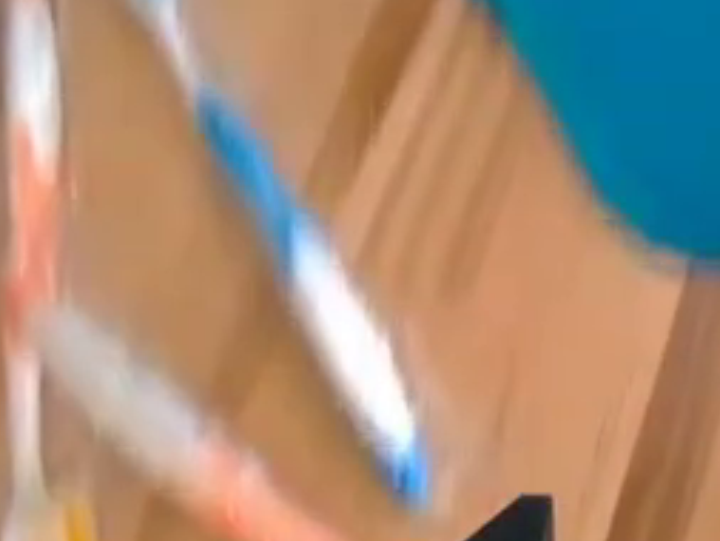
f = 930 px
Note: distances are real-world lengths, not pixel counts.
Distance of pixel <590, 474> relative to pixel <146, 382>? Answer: Approximately 0.103 meters.
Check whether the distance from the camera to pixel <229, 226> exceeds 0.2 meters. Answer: yes
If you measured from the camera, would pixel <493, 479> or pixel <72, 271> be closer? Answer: The nearer one is pixel <493, 479>.
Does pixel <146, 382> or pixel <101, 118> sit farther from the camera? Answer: Pixel <101, 118>, I'd say.
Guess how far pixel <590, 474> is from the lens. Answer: It's 0.198 meters away.
